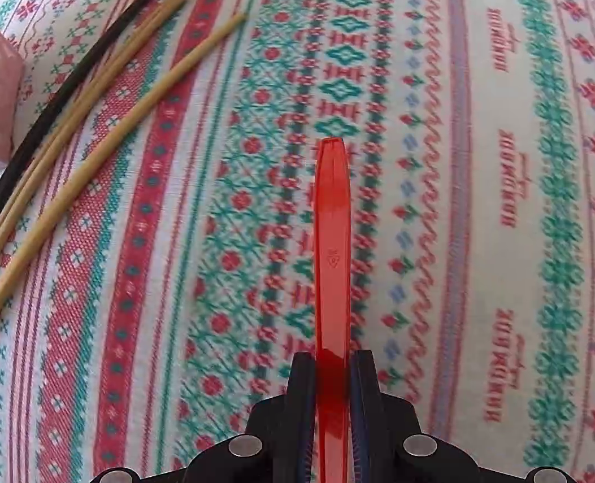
* **the patterned tablecloth @ x=531, y=152 camera range (centimeters):** 13.7
* **pixel of the red plastic spoon:** x=333, y=244
* **range to the spot at pixel x=477, y=342 (centimeters):** 12.4
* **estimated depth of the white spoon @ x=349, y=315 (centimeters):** Can't see any white spoon
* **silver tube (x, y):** Silver tube not visible
